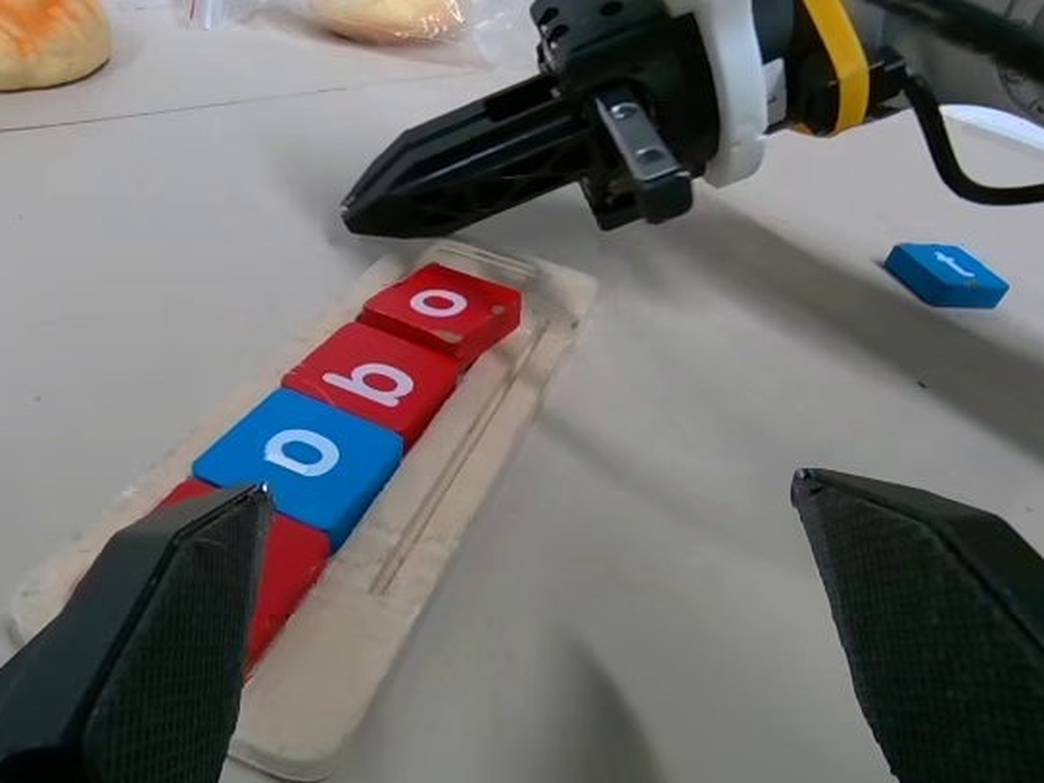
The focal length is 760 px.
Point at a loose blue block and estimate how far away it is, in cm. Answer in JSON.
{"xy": [945, 273], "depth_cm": 28.8}
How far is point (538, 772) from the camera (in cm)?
12.9
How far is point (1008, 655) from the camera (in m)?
0.064
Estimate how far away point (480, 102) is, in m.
0.227
